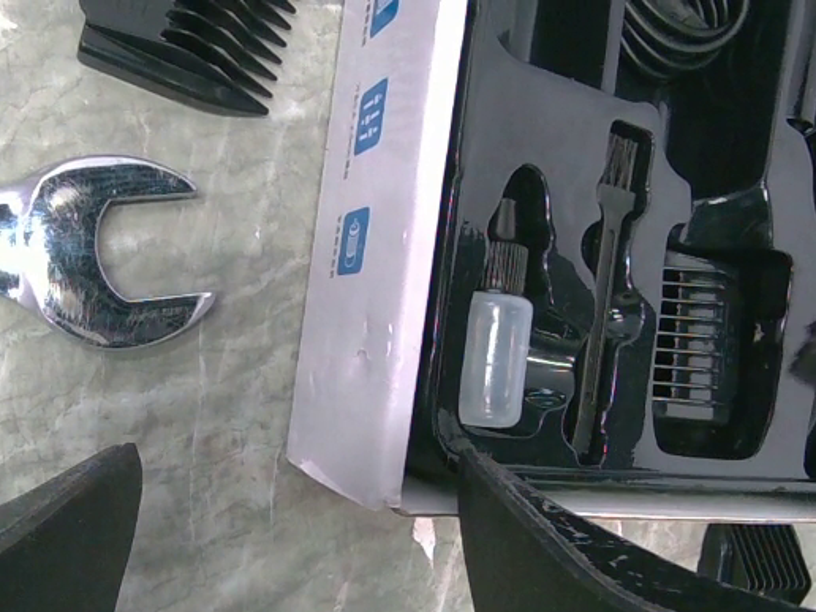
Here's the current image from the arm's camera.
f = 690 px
Robot, how far are your fingertips from the silver open-end wrench at (7,241)?
a) 2.5 centimetres
b) 8.4 centimetres
c) 4.6 centimetres
d) 15.3 centimetres
Answer: b
What's the forward offset of the black comb attachment at (188,48) from the fingertips along the tool axis?
a) 4.3 centimetres
b) 8.7 centimetres
c) 17.7 centimetres
d) 2.1 centimetres
Answer: b
What's the sideways correction so the jaws line up with the black comb attachment at (188,48)?
a) right: 2.8 centimetres
b) left: 2.8 centimetres
Answer: b
